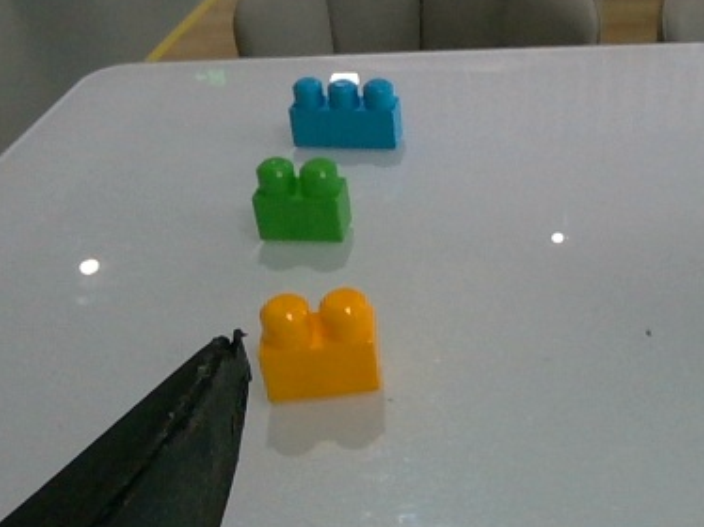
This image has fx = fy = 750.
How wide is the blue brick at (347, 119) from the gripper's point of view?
approximately 5.9 centimetres

